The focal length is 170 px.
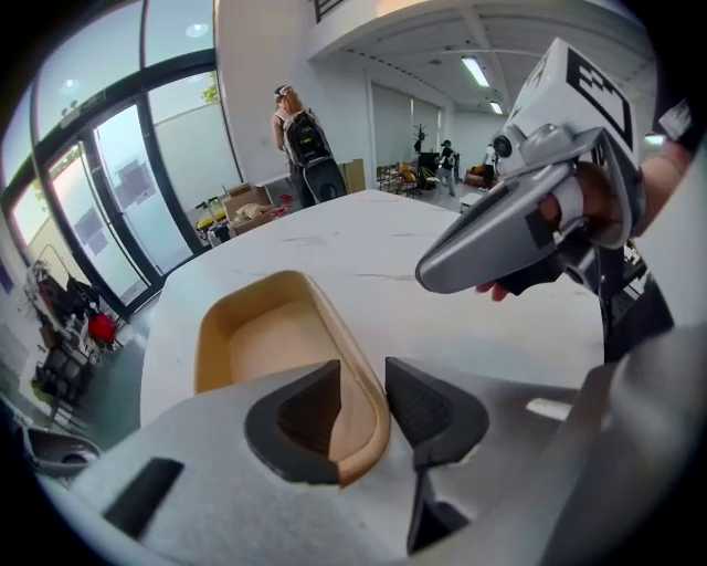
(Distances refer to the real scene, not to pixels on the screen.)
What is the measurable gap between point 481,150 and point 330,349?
232.82 inches

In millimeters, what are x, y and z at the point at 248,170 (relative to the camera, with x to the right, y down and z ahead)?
(-1402, -1428, 1687)

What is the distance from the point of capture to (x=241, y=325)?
0.558 ft

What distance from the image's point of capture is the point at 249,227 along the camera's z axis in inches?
55.13

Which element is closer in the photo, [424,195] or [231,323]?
[231,323]

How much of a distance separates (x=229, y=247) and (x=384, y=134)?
385.8 cm

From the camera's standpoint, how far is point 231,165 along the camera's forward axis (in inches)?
63.75

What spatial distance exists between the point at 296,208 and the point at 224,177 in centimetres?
116.1

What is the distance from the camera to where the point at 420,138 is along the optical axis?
10.238 ft

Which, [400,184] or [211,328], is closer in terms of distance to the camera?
[211,328]

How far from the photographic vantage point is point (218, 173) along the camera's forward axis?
1.563 meters

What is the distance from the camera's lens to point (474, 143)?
10.718 feet

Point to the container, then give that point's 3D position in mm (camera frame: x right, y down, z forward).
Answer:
(260, 337), at (-104, 60, 160)

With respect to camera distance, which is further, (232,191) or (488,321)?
(232,191)

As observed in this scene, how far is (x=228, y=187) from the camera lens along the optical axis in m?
1.734

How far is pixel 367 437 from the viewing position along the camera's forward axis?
0.096 metres

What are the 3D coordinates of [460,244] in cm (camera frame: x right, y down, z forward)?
(5.5, -2.0, 8.0)

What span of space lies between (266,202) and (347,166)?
1512 mm
